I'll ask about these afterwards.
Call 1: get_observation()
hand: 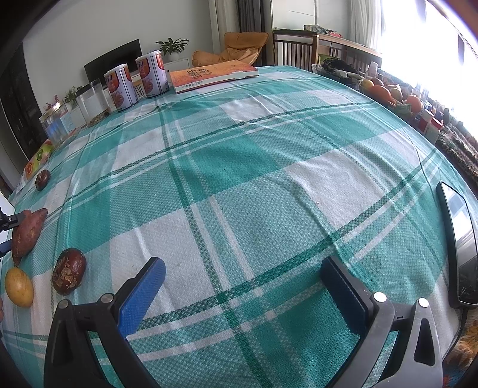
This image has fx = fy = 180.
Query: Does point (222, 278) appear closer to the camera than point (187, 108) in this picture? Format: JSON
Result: {"estimate": true}
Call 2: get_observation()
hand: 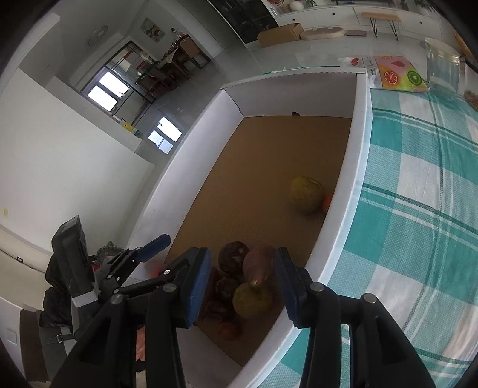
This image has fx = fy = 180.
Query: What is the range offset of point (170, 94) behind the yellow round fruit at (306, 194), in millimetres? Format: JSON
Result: {"estimate_mm": 3074}
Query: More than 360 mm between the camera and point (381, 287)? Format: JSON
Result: {"estimate": false}
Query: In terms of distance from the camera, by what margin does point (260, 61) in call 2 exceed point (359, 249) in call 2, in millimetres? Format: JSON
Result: {"estimate_mm": 1607}
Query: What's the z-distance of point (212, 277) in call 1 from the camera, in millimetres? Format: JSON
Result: {"estimate_mm": 111}
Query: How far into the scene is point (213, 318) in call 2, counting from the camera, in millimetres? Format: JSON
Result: {"estimate_mm": 250}
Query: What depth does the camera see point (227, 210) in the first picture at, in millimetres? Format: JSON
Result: {"estimate_mm": 142}
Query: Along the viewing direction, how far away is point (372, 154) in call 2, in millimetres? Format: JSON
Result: {"estimate_mm": 232}
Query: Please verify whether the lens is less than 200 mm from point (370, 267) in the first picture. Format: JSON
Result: {"estimate": true}
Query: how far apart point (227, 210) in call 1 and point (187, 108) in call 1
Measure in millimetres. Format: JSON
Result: {"estimate_mm": 233}
